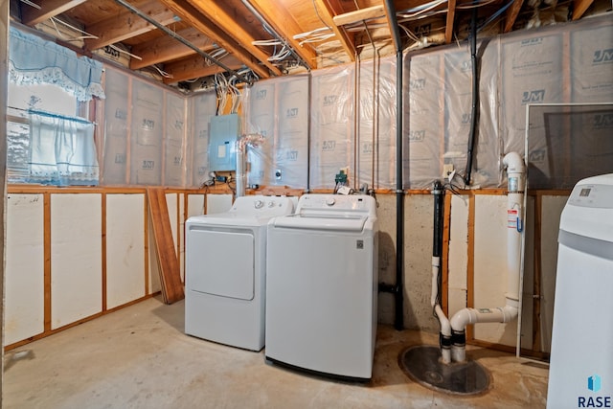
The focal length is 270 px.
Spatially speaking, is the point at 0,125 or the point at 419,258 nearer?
the point at 0,125

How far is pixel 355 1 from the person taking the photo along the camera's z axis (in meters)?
2.06

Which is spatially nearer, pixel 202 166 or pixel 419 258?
pixel 419 258

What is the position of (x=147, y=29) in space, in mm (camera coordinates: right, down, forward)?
(-1281, -1416, 2152)

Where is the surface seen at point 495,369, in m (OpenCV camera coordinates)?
(1.26, 1.10, 1.77)

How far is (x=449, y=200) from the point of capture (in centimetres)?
213

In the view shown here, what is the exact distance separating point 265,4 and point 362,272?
1963mm

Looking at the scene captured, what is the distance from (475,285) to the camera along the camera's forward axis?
6.73 feet

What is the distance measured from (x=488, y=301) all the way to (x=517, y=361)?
0.41 meters

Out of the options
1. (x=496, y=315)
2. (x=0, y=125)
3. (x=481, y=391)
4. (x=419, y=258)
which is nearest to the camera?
(x=0, y=125)

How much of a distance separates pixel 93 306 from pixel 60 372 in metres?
0.80

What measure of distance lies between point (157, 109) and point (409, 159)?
9.17 ft

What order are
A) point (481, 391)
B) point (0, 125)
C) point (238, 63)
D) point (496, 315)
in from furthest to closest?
point (238, 63), point (496, 315), point (481, 391), point (0, 125)

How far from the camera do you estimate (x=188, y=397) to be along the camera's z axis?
1504 mm

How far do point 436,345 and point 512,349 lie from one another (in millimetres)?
522

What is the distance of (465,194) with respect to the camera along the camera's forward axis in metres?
2.09

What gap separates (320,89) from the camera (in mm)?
2627

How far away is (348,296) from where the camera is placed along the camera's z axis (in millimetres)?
1593

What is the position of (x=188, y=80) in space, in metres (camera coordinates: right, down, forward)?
(-1.46, -1.52, 3.28)

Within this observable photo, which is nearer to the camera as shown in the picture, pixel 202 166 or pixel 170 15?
pixel 170 15

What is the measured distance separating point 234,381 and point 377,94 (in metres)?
2.47

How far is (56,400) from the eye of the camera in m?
1.45

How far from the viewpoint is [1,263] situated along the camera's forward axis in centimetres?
63
